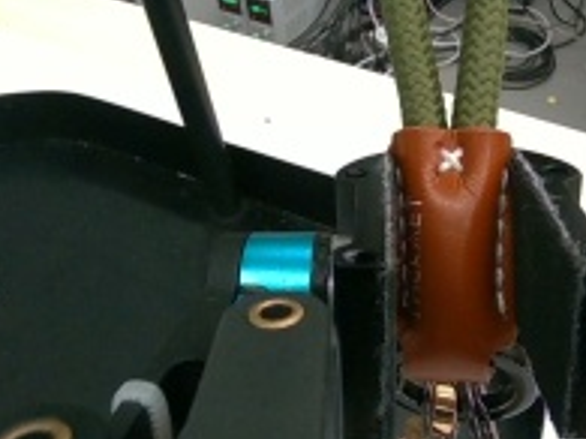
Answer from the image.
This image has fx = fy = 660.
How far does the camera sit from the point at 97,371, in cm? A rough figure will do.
Looks like 24 cm.
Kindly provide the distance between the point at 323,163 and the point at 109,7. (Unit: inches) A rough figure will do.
~9 in
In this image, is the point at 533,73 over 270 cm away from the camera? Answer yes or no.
No
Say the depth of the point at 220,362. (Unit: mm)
63 mm, roughly.
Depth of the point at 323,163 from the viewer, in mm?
Approximately 311 mm.
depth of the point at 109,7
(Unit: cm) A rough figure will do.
Roughly 44 cm.
